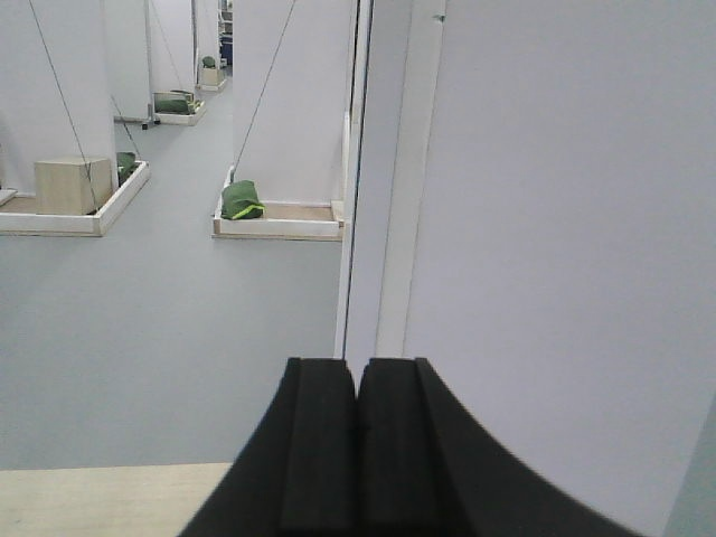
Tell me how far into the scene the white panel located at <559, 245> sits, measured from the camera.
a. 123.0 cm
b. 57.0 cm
b

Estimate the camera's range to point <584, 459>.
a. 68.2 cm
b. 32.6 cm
a

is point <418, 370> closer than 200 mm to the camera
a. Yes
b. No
a

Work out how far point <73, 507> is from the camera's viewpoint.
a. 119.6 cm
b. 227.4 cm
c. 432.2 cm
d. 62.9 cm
a

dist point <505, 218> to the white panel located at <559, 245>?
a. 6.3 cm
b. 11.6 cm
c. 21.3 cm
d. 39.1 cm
a

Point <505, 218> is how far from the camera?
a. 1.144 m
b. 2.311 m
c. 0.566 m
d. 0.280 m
c

